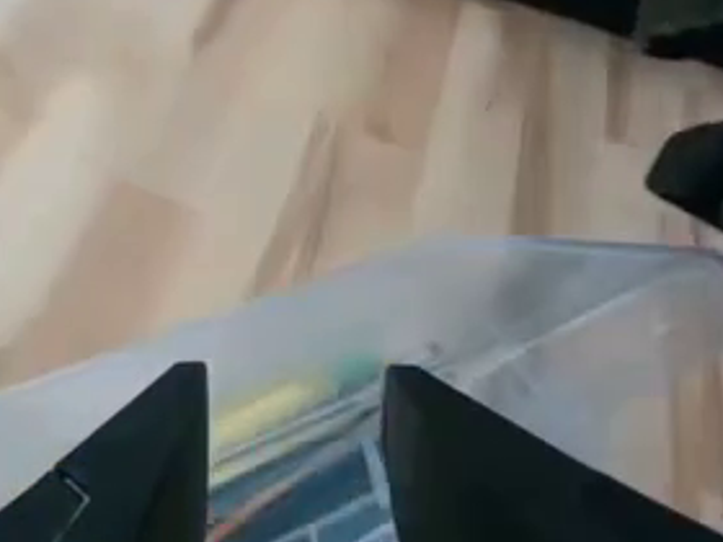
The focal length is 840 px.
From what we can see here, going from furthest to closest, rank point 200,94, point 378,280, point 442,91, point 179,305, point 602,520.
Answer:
point 442,91
point 200,94
point 378,280
point 179,305
point 602,520

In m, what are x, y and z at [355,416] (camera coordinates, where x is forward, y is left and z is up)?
(0.329, 0.004, -0.056)

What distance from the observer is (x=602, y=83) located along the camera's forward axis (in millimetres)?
505

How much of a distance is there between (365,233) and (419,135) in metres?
0.077

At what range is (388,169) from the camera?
1.368 feet

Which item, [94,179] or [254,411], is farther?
[94,179]

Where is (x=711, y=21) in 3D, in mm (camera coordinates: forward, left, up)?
(170, -65, 48)

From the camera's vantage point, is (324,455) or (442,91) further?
(442,91)

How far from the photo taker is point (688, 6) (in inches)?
6.99

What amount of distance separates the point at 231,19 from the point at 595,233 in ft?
0.726

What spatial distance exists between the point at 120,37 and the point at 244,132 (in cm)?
9.0

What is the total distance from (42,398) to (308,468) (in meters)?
0.102

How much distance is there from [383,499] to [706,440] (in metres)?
0.145

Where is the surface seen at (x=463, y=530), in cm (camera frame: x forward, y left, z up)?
(8.2, -0.9, -2.5)

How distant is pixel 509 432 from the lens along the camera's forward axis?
8.7 cm

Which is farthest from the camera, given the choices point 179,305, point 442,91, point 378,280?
point 442,91

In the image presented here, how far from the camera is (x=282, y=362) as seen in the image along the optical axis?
336mm

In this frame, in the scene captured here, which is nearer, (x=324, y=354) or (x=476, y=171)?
(x=324, y=354)

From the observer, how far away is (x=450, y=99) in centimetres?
46.2

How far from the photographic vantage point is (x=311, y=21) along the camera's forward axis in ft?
1.547

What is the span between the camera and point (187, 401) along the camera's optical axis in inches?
3.59

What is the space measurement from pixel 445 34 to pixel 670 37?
12.79 inches

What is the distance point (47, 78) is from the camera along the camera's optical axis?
1.283 ft
